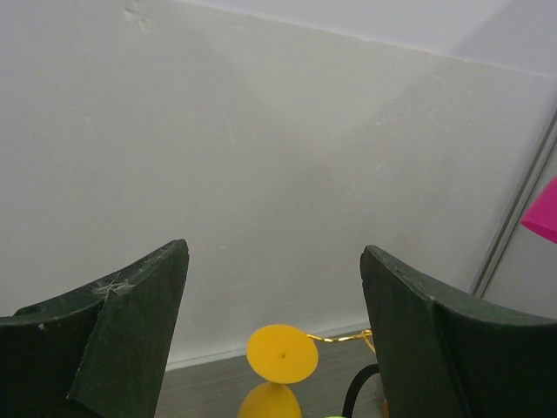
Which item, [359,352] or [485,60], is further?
[359,352]

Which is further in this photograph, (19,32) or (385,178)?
(385,178)

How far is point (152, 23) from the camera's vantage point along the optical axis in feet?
1.32

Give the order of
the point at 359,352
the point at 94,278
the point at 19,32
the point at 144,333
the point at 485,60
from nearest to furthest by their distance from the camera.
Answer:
the point at 144,333
the point at 19,32
the point at 94,278
the point at 485,60
the point at 359,352

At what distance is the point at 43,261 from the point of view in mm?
474

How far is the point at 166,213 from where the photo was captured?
511mm

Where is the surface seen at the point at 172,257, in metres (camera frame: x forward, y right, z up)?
(0.129, -0.040, -0.018)

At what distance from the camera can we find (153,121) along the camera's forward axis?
1.476ft

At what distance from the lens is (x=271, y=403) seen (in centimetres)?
37.3

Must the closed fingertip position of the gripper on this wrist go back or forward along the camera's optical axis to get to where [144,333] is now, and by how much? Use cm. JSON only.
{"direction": "back", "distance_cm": 4.8}

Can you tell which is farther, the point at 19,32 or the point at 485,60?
the point at 485,60

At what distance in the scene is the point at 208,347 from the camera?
0.66 m

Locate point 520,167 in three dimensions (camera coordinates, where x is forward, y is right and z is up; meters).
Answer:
(0.773, 0.554, 0.098)

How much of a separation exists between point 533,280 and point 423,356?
910 mm

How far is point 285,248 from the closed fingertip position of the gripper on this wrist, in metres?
0.48

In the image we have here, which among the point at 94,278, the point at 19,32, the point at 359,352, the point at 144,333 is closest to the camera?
the point at 144,333

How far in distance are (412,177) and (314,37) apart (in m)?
0.33

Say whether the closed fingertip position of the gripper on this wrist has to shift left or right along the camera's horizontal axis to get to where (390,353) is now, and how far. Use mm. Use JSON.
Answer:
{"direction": "right", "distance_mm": 39}

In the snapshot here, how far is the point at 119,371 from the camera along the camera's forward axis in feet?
0.28

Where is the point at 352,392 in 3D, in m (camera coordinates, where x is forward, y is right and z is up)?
(0.425, 0.094, -0.229)

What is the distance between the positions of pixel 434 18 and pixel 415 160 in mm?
239

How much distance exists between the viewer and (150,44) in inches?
16.24

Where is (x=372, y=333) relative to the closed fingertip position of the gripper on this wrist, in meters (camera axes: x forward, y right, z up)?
(-0.019, 0.038, -0.030)

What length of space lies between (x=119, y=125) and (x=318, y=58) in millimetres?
293

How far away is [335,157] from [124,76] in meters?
0.34

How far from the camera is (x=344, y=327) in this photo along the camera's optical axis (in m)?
0.77

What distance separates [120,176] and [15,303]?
243 millimetres
